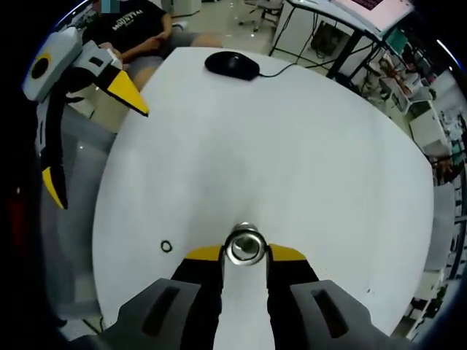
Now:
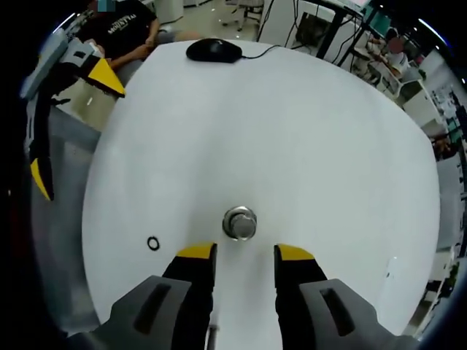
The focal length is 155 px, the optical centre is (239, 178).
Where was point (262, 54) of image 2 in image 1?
[278, 73]
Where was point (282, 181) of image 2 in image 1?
[283, 203]
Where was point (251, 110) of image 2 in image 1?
[262, 134]
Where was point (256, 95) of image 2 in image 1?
[268, 119]
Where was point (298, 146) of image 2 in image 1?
[300, 172]
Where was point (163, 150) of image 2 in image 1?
[178, 164]
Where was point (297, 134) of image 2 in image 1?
[301, 161]
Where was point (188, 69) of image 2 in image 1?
[205, 81]
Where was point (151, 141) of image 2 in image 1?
[167, 153]
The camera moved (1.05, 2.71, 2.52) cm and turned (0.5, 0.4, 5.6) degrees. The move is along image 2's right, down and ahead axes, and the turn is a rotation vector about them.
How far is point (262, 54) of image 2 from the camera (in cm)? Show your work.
Same point in image 1: (278, 73)
Lens distortion: too large to triangulate
Depth by eye: about 23.7 cm
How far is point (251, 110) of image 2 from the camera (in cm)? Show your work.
Same point in image 1: (262, 134)
Lens distortion: too large to triangulate
Depth by eye: about 20.1 cm
